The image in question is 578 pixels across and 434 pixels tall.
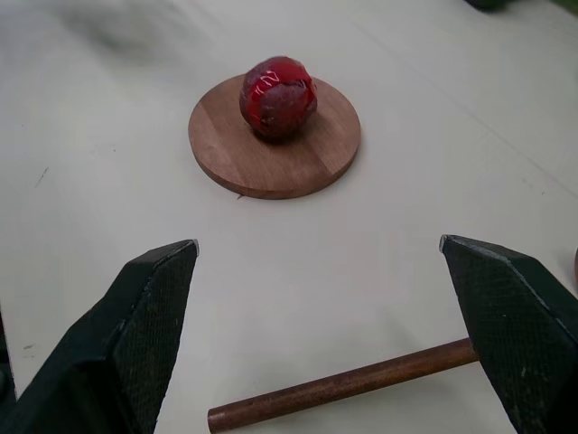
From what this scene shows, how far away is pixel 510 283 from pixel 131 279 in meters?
0.075

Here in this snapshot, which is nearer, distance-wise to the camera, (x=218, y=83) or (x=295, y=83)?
(x=295, y=83)

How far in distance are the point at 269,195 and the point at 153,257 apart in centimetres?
18.7

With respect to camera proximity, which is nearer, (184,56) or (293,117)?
(293,117)

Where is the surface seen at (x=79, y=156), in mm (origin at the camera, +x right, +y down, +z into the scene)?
(-163, -48, 281)

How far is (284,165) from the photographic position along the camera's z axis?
0.275m

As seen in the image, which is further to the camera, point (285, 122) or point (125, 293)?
point (285, 122)

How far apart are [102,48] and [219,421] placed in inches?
14.15

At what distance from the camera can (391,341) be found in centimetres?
20.9

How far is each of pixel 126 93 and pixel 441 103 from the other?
0.289 meters

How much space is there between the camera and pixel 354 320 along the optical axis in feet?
0.722

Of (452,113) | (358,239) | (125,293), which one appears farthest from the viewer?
(452,113)

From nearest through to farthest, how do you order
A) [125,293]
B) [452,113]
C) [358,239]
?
[125,293], [358,239], [452,113]

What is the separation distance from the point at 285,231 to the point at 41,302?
0.161 meters

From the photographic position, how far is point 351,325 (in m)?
0.218

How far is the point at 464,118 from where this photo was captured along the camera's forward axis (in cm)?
32.6

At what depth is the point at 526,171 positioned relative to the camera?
297 millimetres

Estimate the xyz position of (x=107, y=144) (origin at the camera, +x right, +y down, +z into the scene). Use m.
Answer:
(-0.145, -0.059, 0.289)

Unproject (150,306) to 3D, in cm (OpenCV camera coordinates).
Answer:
(-2.6, 1.7, 6.9)

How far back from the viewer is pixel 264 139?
0.288 m

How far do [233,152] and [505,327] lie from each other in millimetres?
235

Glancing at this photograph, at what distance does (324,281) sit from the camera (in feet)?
0.774

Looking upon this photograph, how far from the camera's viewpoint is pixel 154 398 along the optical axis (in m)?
0.070
